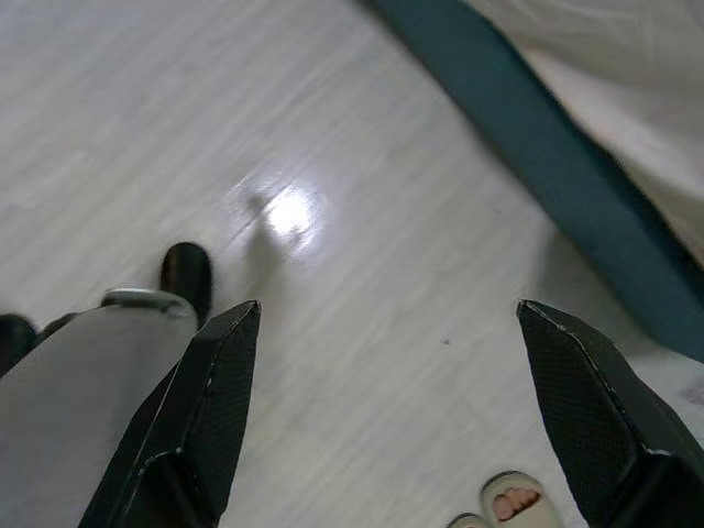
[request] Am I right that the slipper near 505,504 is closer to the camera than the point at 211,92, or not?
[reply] No.
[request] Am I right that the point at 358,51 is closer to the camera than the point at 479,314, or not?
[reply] Yes.
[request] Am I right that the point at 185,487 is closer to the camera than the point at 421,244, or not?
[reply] Yes.
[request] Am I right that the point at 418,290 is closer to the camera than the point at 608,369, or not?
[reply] No.
